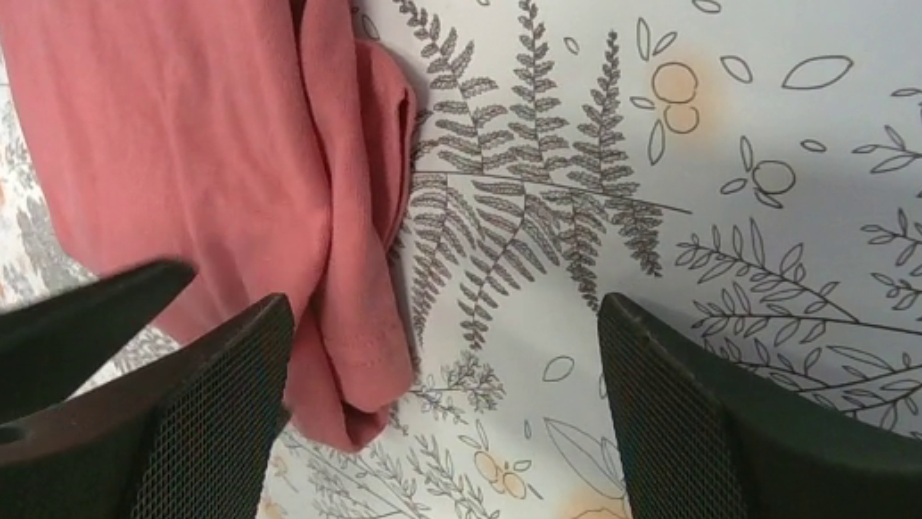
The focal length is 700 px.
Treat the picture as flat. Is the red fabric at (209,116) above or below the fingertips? Above
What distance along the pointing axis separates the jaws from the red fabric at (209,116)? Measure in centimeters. ~7.7 cm
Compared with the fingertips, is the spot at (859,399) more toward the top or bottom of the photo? Bottom
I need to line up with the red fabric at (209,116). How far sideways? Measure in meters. Left 0.071 m
